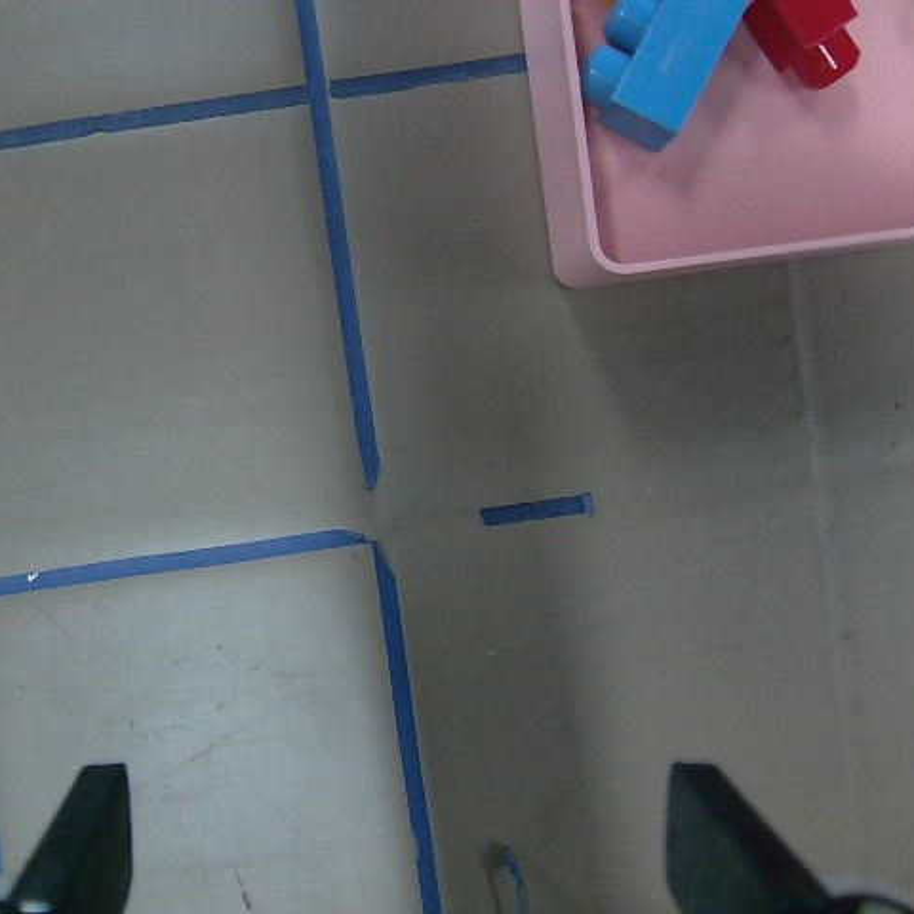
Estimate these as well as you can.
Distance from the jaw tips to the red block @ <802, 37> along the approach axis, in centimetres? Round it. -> 30cm.
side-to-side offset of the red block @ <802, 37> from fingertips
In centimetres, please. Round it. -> 22cm to the right.
